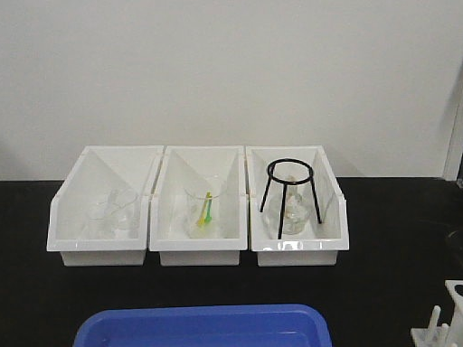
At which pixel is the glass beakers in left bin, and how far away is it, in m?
(116, 216), 0.833 m
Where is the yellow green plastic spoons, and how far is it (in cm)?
(205, 217), 82.1 cm
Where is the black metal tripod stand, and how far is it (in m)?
(270, 168), 0.889 m
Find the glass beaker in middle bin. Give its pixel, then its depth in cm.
(197, 192), 90.6 cm
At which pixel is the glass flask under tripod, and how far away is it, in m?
(288, 213), 0.810 m
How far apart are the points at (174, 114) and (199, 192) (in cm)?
17.0
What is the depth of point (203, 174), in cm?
89.9
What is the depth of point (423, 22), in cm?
86.1
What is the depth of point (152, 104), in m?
0.912
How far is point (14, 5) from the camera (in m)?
0.830
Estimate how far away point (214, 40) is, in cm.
86.0
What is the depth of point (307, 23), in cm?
84.9
